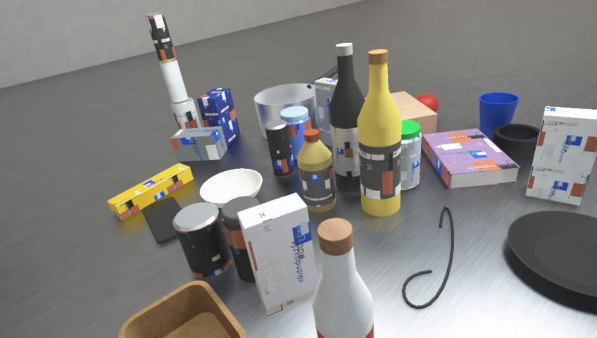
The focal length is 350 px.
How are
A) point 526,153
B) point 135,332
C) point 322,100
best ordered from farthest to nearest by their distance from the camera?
point 322,100, point 526,153, point 135,332

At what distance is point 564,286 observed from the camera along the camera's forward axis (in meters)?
0.454

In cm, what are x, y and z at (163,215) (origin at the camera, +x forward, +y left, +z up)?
(75.1, 29.3, -10.2)

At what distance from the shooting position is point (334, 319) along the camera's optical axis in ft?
1.045

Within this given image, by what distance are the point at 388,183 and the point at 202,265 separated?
0.352 meters

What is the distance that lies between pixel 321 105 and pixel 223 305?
597 mm

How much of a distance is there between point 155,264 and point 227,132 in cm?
50.2

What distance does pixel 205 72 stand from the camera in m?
2.000

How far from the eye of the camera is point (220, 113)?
100.6 cm

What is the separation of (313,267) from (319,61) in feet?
5.057

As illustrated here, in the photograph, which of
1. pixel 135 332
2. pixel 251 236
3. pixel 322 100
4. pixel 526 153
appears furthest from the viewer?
pixel 322 100

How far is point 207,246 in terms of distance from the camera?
55.1 centimetres

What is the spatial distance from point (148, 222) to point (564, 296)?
735 millimetres

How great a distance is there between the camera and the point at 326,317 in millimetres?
322

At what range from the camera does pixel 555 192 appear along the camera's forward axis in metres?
0.631

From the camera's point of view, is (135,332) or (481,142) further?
(481,142)

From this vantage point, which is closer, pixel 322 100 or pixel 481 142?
pixel 481 142

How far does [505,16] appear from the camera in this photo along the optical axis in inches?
89.47

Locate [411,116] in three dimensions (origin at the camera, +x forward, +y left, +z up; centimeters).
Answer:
(85.4, -27.9, 13.0)

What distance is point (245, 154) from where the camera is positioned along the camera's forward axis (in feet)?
3.222

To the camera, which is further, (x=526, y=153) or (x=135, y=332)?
(x=526, y=153)

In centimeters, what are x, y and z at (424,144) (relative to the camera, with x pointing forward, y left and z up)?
(85.8, -31.2, 6.0)

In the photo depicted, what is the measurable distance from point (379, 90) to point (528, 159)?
0.440 meters
